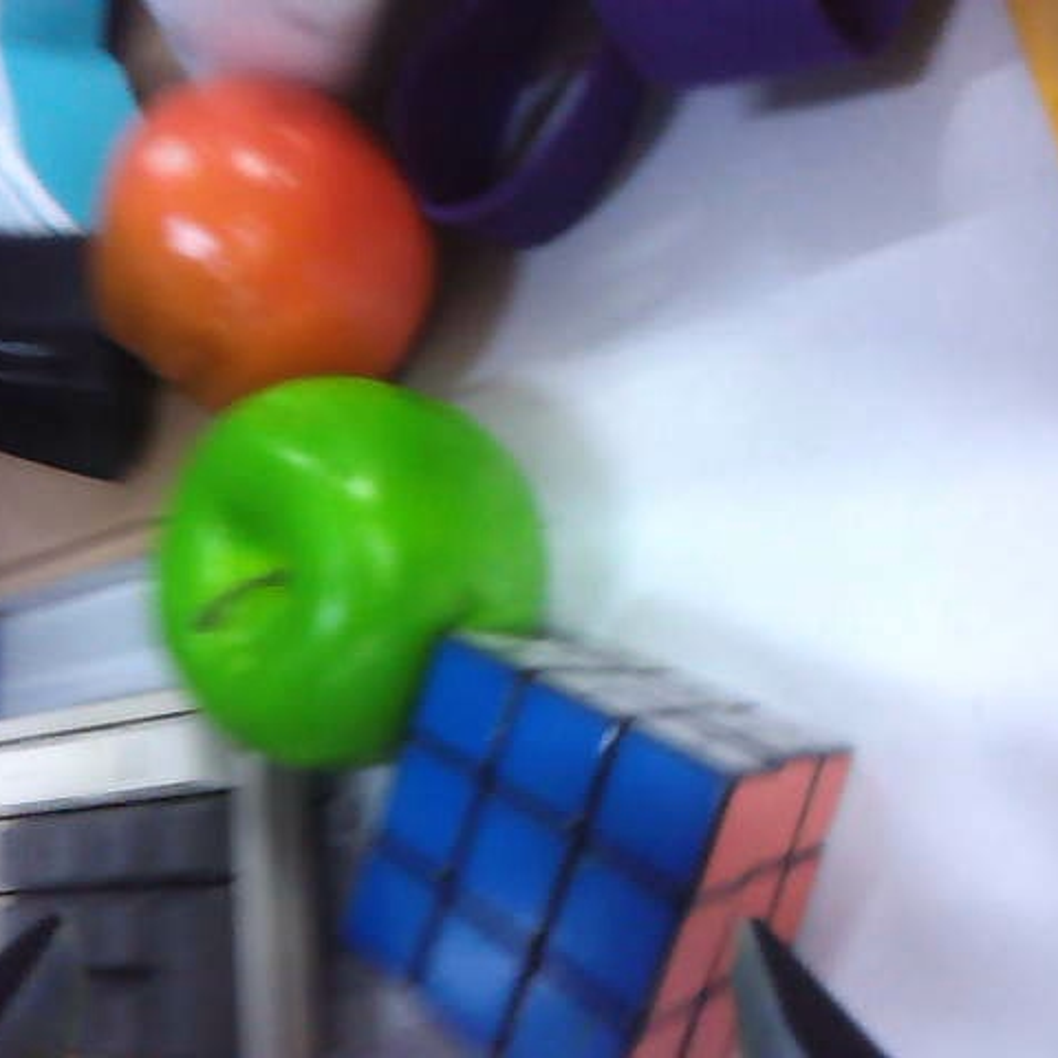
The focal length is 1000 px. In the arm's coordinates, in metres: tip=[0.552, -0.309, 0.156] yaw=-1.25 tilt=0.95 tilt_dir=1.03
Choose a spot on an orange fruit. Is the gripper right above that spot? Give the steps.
Orange fruit: pixel (261, 234)
Where the gripper would land: (729, 860)
Offset right in the image ≈ -0.093 m
Offset up in the image ≈ 0.113 m
Image right, in the arm's axes = (cos(yaw), sin(yaw)) = (cos(-1.25), sin(-1.25)) = (0.315, -0.949)
Image up, in the arm's axes = (-sin(yaw), cos(yaw)) = (0.949, 0.315)
Move = offset right * image right + offset up * image up = -0.093 * (0.315, -0.949) + 0.113 * (0.949, 0.315) = (0.078, 0.124) m
Target = tip + move = (0.552, -0.309) + (0.078, 0.124) = (0.630, -0.185) m
Length of the move = sqrt(0.078^2 + 0.124^2) = 0.146 m
Lined up (within 0.02 m)? 0.146 >= 0.02, so no
